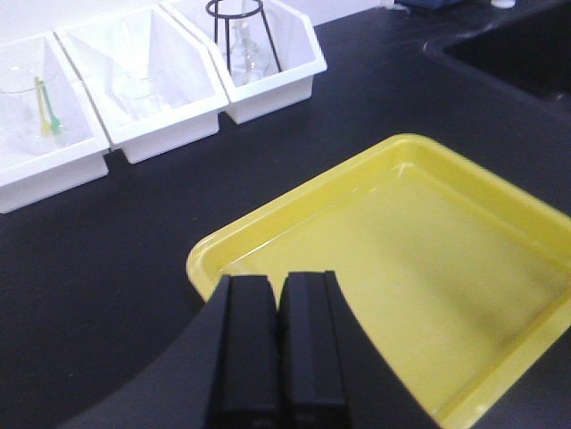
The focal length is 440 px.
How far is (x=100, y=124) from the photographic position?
0.517 metres

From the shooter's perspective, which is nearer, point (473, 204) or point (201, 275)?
point (201, 275)

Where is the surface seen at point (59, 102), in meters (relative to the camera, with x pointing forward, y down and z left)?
(0.566, -0.118, 0.278)

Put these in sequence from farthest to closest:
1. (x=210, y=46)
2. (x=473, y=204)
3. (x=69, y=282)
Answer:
(x=210, y=46) > (x=473, y=204) > (x=69, y=282)

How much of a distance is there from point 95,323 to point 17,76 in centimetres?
38.6

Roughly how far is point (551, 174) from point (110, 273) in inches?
19.92

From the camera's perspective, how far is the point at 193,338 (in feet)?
0.292

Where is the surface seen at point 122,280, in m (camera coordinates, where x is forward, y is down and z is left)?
(0.440, 0.085, 0.153)

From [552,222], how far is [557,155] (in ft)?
0.519

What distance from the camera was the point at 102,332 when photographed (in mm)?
401

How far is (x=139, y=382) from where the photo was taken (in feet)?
0.246

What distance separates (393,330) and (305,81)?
37.8 cm

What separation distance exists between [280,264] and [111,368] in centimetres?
17.6

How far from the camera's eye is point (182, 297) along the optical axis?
1.386ft

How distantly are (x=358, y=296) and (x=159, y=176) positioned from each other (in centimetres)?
28.7

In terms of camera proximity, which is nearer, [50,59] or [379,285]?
[379,285]

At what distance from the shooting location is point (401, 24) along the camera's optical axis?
32.72 inches

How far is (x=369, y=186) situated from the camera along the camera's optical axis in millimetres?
517

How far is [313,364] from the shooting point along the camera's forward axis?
8.5 centimetres

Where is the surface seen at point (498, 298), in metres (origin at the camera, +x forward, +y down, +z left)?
(0.403, 0.094, -0.201)

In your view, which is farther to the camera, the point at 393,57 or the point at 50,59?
the point at 393,57

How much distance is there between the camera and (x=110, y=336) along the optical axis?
397mm

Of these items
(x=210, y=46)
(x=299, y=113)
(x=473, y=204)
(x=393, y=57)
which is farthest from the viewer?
(x=393, y=57)
